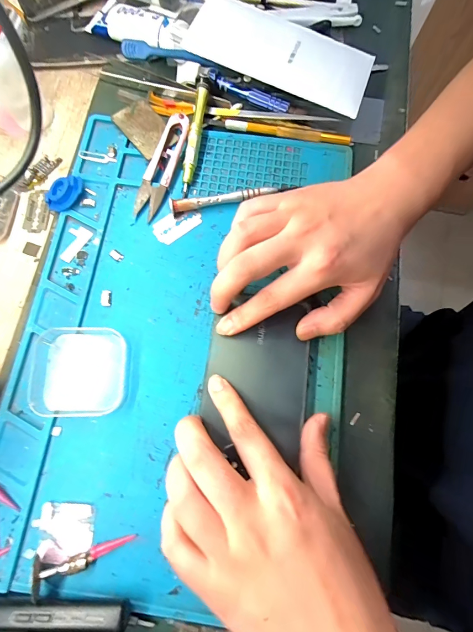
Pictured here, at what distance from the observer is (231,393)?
0.216m

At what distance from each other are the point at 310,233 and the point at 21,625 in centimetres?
29.8

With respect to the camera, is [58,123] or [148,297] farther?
[58,123]

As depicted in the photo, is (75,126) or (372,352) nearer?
(372,352)

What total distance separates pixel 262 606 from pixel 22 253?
0.986 feet

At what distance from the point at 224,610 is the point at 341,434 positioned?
127 millimetres

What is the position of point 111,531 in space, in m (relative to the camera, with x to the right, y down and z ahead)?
(-0.086, 0.147, 0.213)

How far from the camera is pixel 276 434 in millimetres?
226

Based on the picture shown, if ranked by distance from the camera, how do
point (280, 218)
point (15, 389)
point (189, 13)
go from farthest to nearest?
point (189, 13), point (15, 389), point (280, 218)

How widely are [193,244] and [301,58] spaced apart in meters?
0.229

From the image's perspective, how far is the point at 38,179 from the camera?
0.932 feet

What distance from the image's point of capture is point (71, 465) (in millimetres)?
223

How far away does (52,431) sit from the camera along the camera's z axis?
22.7 centimetres

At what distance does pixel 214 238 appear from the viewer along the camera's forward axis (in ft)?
0.877

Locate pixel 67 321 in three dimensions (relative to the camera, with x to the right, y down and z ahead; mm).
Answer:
(-134, 4, 246)

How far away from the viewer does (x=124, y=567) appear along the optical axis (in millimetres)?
209

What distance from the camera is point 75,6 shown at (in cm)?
32.5

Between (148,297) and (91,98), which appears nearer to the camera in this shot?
(148,297)

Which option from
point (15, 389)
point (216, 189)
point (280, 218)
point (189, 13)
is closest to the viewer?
point (280, 218)

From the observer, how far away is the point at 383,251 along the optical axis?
21.3cm

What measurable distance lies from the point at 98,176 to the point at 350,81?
0.899ft

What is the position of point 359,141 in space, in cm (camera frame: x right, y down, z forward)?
(11.5, -16.4, 29.2)
